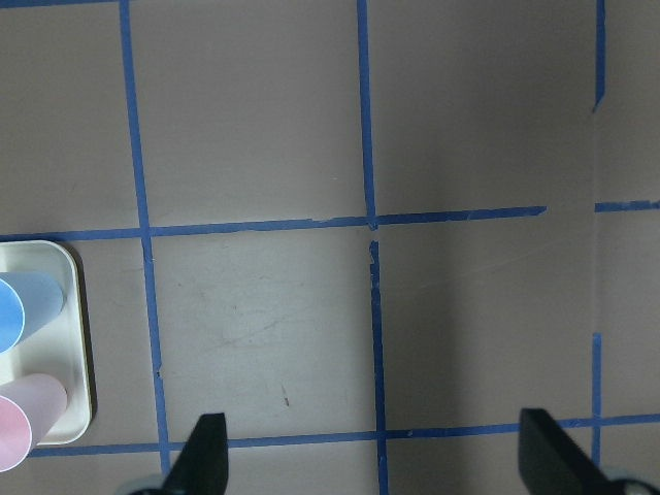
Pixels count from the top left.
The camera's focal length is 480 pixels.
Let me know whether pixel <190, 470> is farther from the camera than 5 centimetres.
yes
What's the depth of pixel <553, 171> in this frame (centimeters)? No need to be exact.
50
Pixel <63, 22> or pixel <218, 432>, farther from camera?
pixel <63, 22>
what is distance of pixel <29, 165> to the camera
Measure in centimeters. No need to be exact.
49
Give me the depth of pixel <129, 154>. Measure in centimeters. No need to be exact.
49
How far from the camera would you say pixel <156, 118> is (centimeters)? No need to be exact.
48
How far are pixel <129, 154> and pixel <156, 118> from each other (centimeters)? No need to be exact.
5
